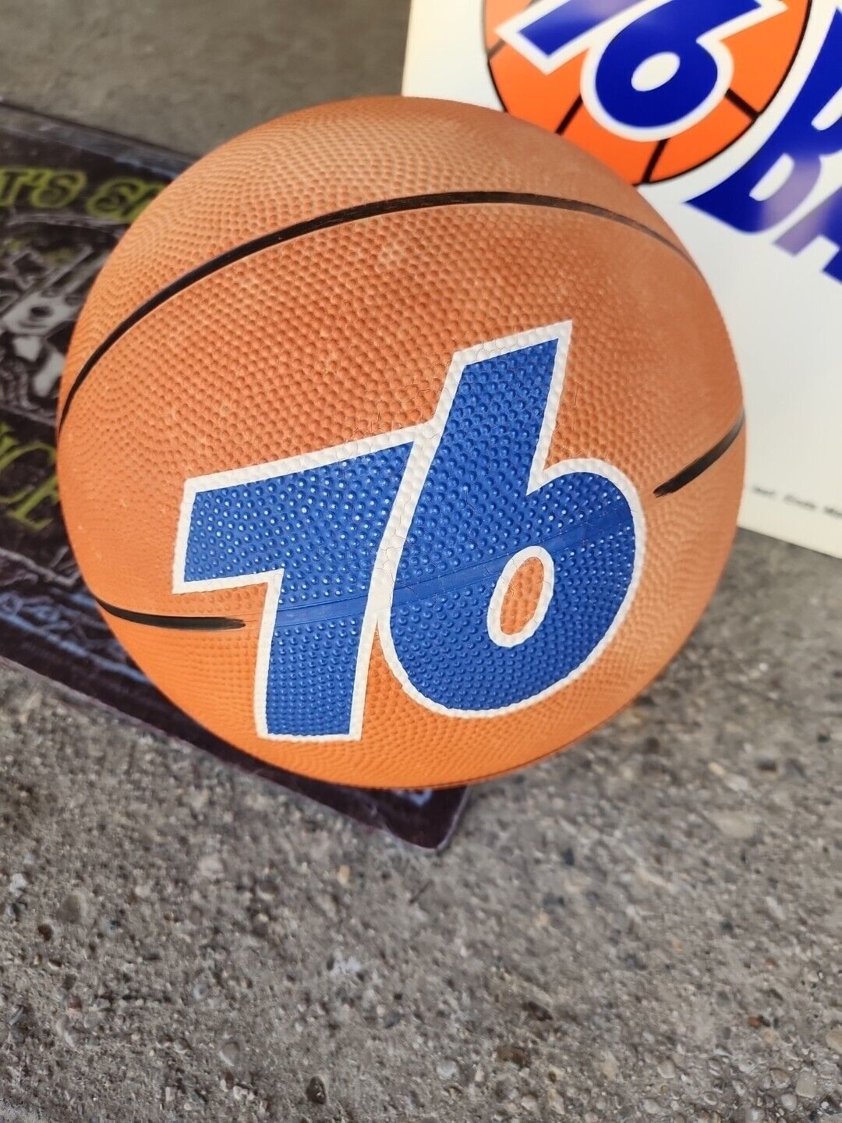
Query: From this vantage point, how far off is the orange basketball at x=401, y=441 (centimeters)?
Result: 47.0 cm
Query: Which has the larger depth value, point x=502, y=827 or point x=121, y=458?
Result: Point x=502, y=827
Query: Quick one: depth of point x=343, y=624 (centimeters)?
Result: 49.2 cm
Query: how far away is point x=206, y=391 from the camera in this shot
Give it in centimeters.
Result: 48.6 cm
Query: Not the pixel distance, the real one: how far is point x=121, y=458 from the orange basketball at x=401, y=441 (centimeters)?
Result: 10.8 cm
